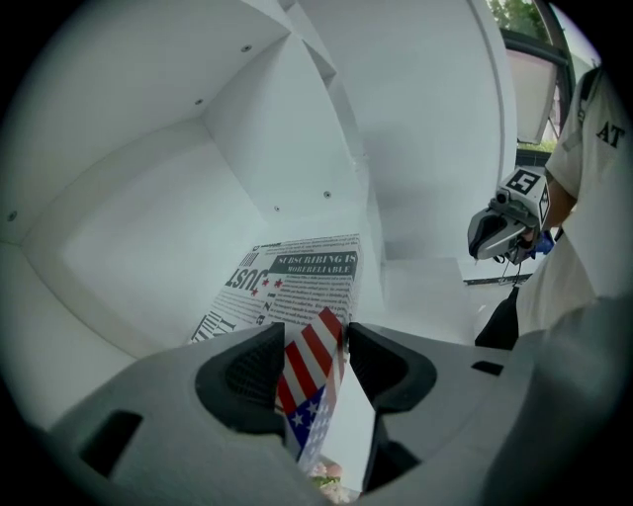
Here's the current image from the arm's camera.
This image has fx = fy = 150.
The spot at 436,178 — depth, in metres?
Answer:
0.60 m
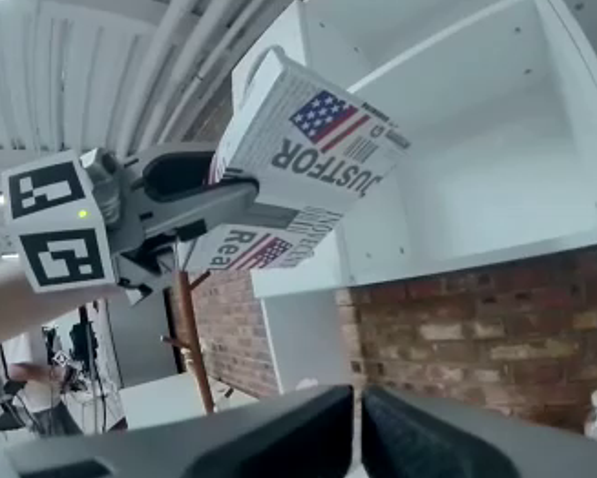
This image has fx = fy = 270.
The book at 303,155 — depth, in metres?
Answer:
0.24 m
